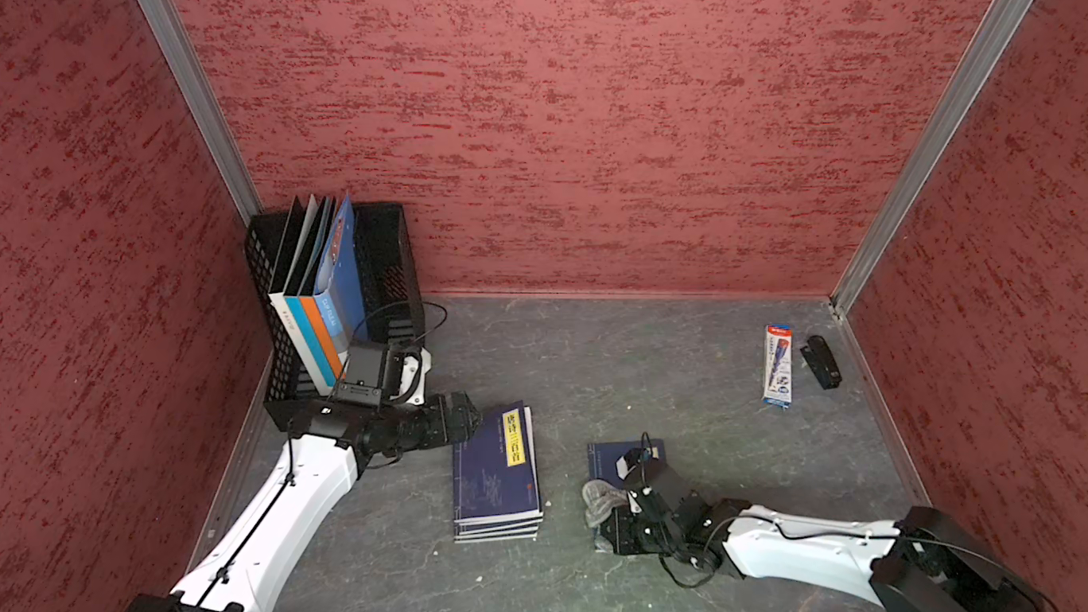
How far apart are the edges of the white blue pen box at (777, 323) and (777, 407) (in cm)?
19.0
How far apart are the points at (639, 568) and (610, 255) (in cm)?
60.5
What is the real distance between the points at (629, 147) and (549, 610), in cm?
75.4
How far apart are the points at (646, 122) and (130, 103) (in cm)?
75.2
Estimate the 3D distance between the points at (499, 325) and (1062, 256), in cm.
88.7
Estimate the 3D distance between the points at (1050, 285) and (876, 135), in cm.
36.7
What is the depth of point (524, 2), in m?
0.811
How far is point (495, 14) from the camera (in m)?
0.824
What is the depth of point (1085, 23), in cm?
71.7
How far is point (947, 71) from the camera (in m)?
0.903
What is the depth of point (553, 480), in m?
0.970
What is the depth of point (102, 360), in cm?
73.4
